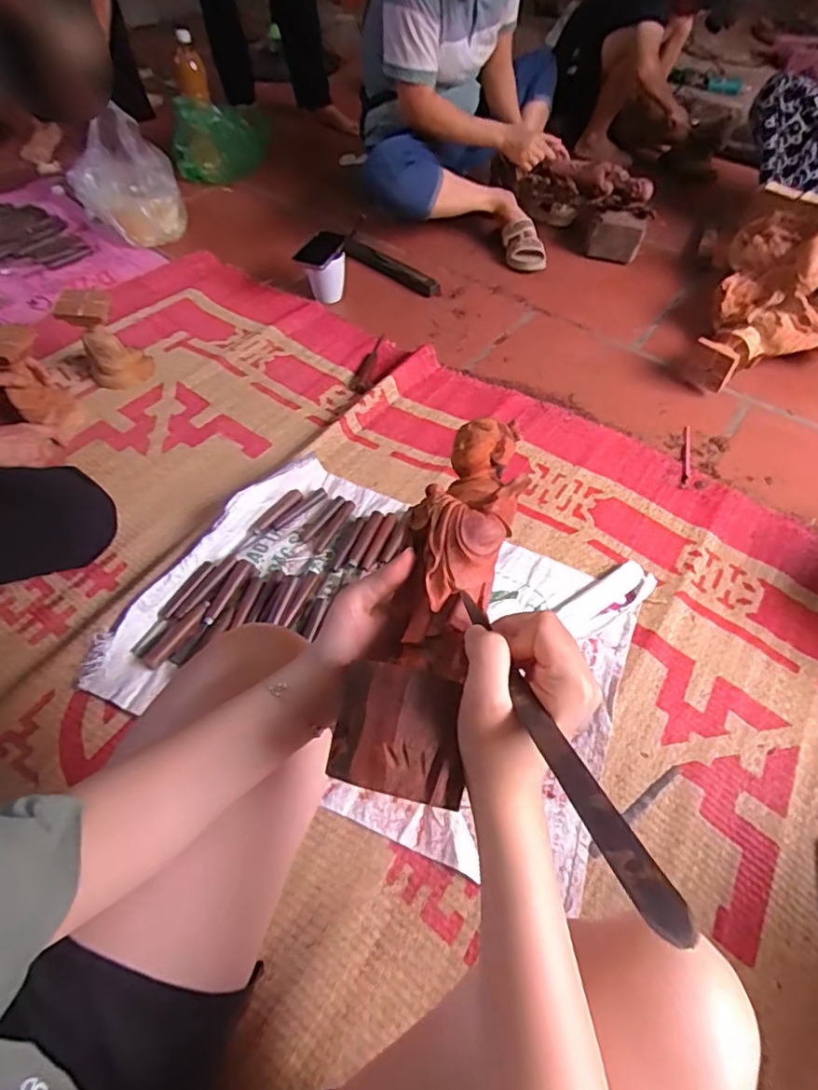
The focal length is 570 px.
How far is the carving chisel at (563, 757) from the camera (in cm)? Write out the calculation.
Edges: (460, 597), (694, 948)
Real span ≈ 20.7 cm
Span in pixels = √((694 − 460)² + (948 − 597)²) = 422 px
Depth = focal length × real span / span in pixels = 570 × 20.7 / 422 = 28.0 cm
